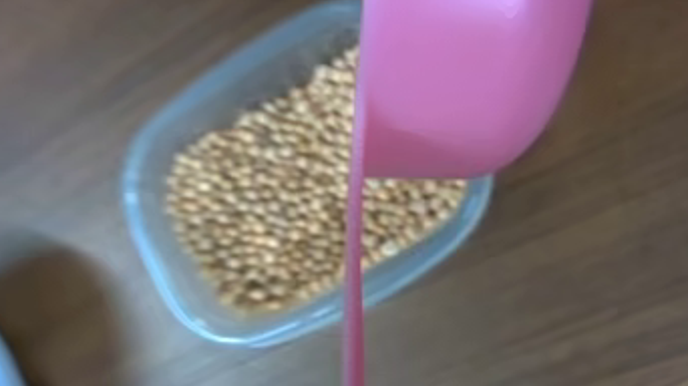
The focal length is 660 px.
1. From this vantage point, how far off is the point at (41, 35)? [millimetres]
about 409mm
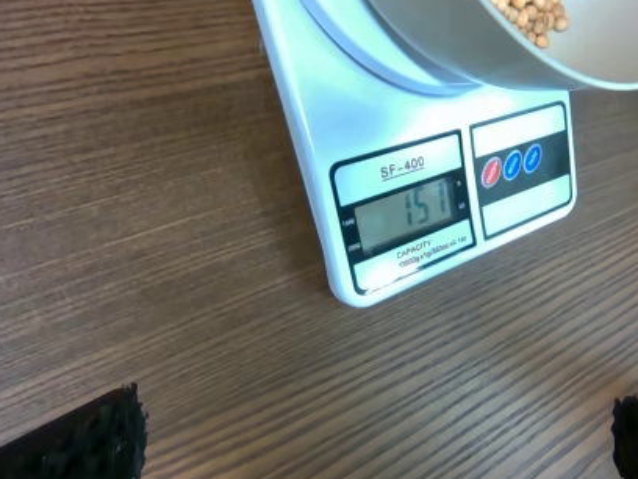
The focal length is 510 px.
2. From this vantage point, how far off is the point at (427, 54)? [millimetres]
about 168mm
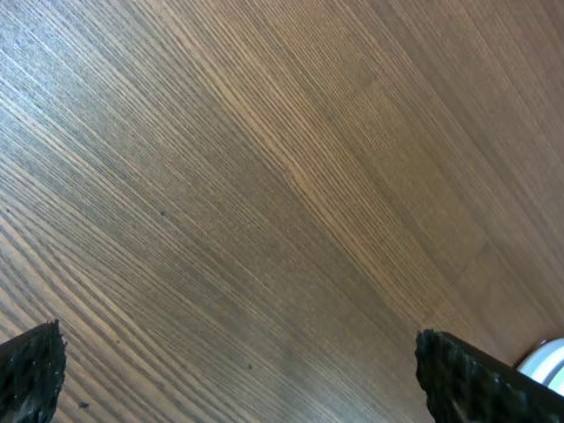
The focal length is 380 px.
3. From this vantage point, how far off is the point at (13, 81)? [millimetres]
about 174mm
